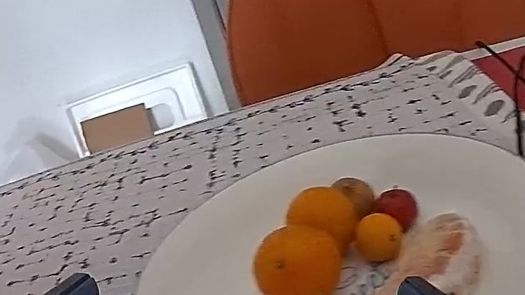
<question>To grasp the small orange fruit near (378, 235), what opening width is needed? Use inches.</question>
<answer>0.9in</answer>
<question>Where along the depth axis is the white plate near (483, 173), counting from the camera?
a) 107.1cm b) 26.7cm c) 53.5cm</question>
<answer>b</answer>
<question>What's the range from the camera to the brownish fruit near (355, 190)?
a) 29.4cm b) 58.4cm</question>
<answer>a</answer>
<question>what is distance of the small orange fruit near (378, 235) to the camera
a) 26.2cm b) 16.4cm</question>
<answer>a</answer>
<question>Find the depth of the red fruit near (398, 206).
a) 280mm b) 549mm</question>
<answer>a</answer>
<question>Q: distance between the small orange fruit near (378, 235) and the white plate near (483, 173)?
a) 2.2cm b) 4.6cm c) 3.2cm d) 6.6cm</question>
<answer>d</answer>
